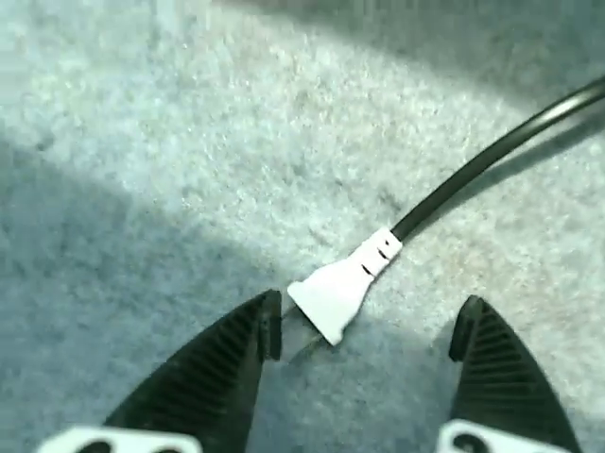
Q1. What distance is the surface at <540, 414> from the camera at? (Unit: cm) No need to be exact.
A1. 8 centimeters

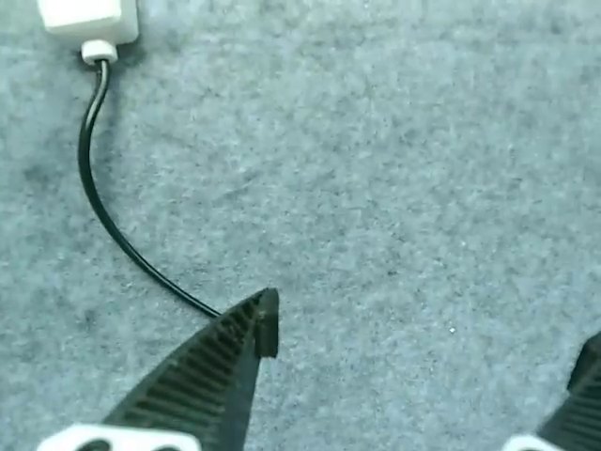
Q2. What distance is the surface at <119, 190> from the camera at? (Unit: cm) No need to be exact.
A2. 16 centimeters

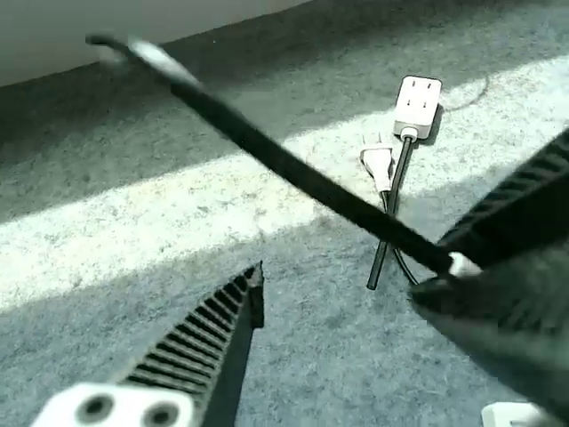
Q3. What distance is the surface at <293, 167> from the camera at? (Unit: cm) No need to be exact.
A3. 8 centimeters

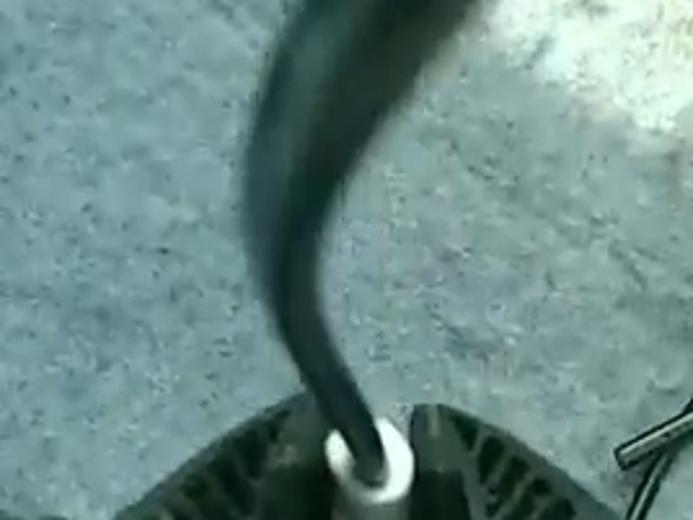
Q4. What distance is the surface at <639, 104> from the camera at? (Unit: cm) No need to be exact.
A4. 28 centimeters

